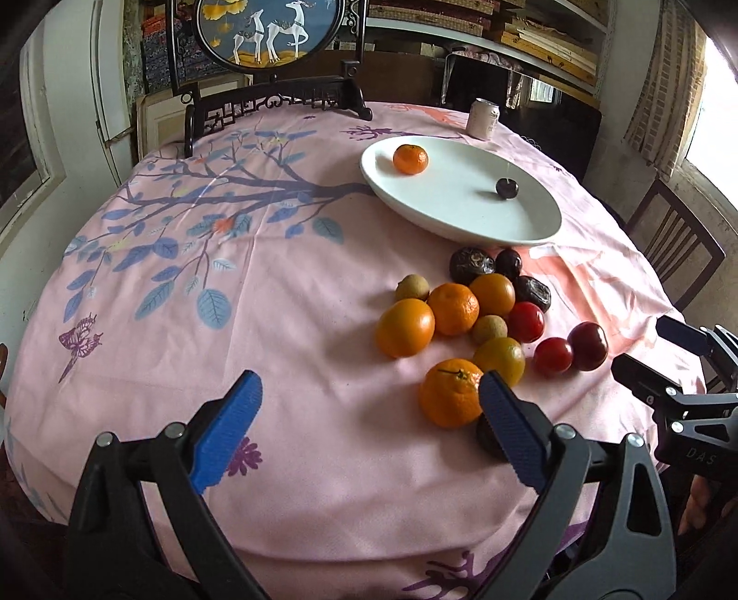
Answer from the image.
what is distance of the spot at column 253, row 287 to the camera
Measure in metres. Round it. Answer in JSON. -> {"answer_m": 0.21}
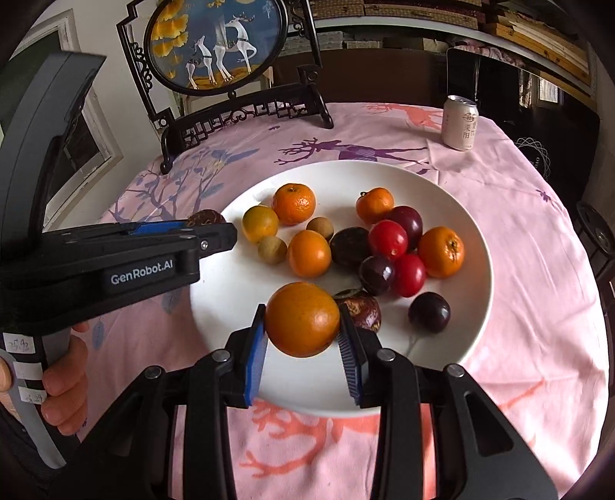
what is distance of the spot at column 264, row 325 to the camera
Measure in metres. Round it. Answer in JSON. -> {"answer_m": 0.11}
